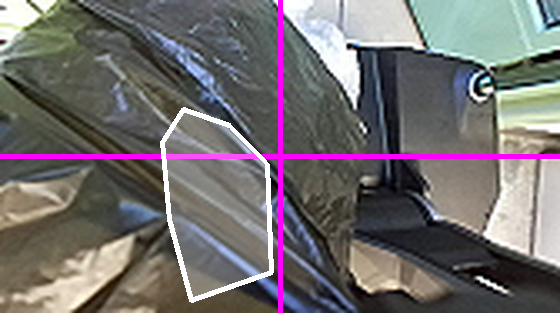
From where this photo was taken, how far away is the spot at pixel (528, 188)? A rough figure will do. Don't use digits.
one hundred two centimetres
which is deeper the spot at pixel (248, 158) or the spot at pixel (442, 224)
the spot at pixel (442, 224)
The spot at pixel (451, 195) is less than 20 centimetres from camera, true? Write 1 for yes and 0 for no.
0
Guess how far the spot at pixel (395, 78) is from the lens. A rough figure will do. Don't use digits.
fifty-one centimetres
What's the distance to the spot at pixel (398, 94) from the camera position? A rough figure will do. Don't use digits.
fifty centimetres
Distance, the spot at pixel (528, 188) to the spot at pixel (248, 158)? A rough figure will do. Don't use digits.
one hundred twenty-three centimetres
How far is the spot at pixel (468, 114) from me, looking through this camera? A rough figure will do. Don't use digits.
fifty-four centimetres
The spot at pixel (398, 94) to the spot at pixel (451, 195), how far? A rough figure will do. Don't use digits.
twenty centimetres
